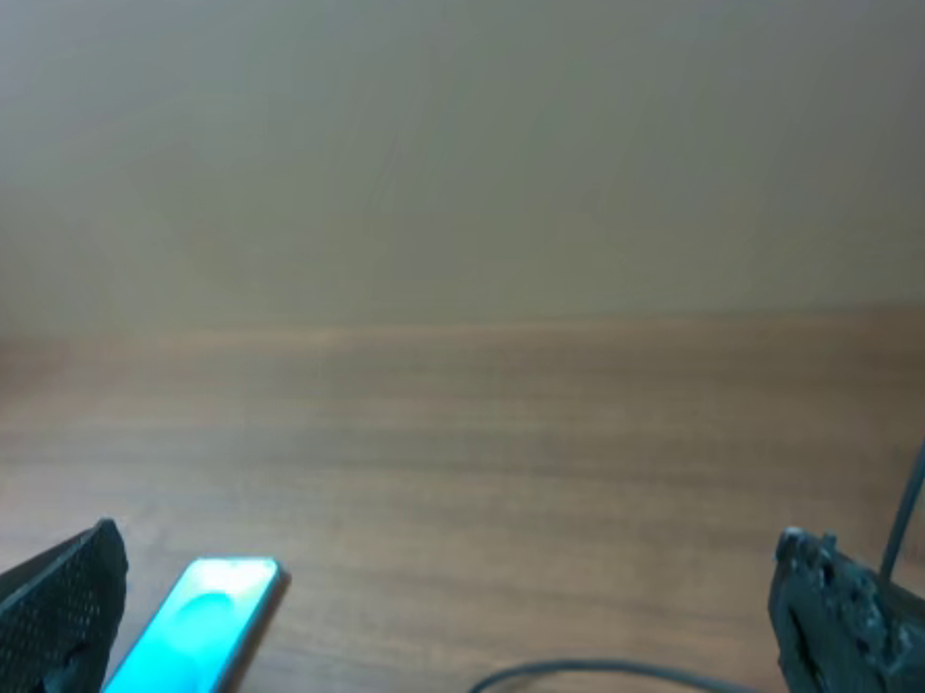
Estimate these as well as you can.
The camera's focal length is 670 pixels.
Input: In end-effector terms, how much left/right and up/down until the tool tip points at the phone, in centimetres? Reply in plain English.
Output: For the TCP to aim directly at the phone, the required in-plane correction is 14.5 centimeters left and 25.4 centimeters down.
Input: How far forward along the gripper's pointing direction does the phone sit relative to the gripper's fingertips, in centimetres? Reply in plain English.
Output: Ignoring sideways offset, the phone is ahead of the fingertips along the approach axis by 18.9 centimeters.
